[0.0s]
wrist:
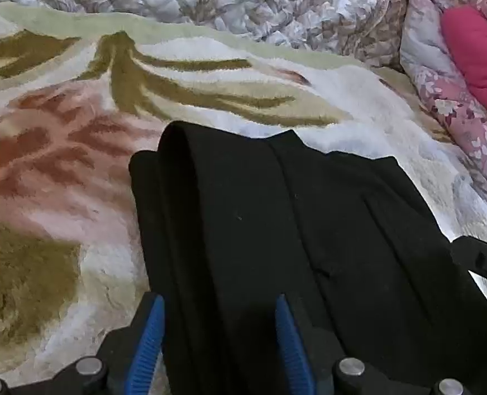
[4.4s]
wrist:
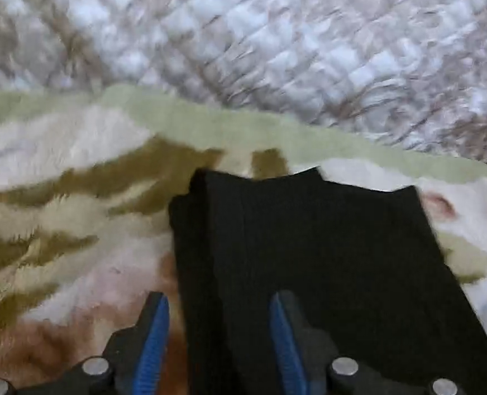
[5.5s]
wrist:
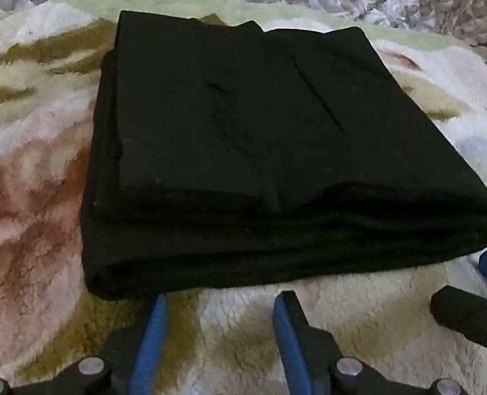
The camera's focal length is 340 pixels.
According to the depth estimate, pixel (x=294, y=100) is 184 mm from the camera.
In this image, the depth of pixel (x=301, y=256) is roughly 132 mm.
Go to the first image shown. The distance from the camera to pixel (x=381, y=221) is 197 mm.
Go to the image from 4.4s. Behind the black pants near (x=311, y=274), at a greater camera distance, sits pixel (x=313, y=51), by 167 mm.
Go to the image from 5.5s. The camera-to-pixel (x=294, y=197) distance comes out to 127 mm.
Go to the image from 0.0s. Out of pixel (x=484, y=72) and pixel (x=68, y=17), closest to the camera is pixel (x=68, y=17).
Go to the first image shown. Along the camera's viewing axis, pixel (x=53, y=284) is 130 mm out.
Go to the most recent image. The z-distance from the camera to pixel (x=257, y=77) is 191 mm.
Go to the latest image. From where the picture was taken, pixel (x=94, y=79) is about 226 mm away.
